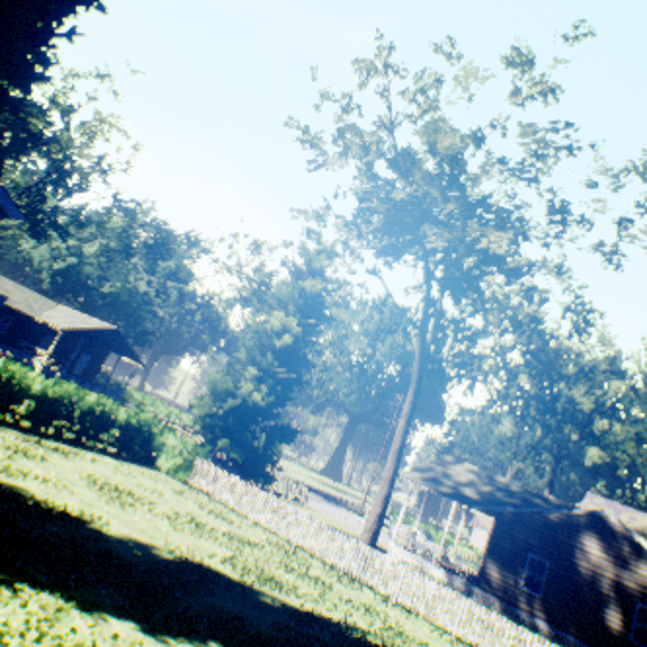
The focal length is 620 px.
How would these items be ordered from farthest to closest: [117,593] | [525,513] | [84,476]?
1. [525,513]
2. [84,476]
3. [117,593]

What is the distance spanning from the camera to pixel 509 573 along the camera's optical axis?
33.2 m

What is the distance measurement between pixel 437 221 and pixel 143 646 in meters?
21.6

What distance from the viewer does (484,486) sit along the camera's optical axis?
124 feet

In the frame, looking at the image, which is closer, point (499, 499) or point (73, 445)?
point (73, 445)

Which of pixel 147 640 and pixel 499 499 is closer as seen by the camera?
pixel 147 640

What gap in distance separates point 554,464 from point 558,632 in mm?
22968

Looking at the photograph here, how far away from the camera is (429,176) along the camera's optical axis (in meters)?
25.9

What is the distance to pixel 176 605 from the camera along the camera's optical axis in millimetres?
14662

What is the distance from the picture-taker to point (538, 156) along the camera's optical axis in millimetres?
25700

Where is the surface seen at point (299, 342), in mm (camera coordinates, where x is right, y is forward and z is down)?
(-1411, 40493, 826)

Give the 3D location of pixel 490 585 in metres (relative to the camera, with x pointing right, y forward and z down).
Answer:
(8.39, 33.49, 12.52)

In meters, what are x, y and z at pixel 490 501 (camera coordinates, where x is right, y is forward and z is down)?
(9.11, 35.56, 9.20)

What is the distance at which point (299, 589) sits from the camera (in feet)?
70.2

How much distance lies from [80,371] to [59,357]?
846 centimetres

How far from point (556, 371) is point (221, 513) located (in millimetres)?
39232

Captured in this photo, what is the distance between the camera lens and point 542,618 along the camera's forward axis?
3190 centimetres

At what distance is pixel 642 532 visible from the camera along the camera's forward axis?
2642 inches

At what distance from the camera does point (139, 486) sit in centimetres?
2649

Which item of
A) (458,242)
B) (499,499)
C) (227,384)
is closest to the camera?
(458,242)

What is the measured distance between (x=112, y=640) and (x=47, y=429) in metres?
19.8

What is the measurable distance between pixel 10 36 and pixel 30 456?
45.7 feet

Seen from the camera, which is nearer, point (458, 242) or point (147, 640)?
point (147, 640)
